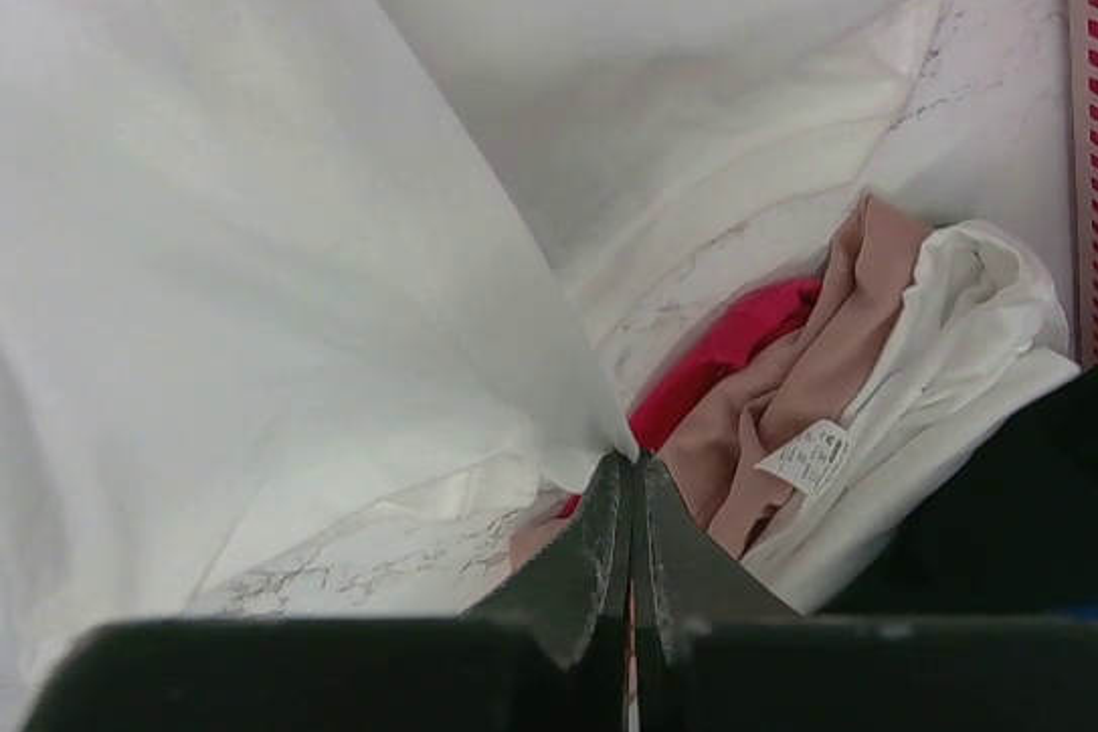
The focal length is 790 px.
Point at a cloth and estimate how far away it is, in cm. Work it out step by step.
Position in the image: (1088, 502)
Edge pixels: (991, 439), (1086, 604)
Span in pixels = √((1086 - 991)² + (604 - 439)²) = 190 px
Real span ≈ 5.2 cm
Depth = focal length × real span / span in pixels = 790 × 5.2 / 190 = 21.6 cm
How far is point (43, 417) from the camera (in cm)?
18.7
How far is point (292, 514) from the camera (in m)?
0.231
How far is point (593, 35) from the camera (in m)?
0.201
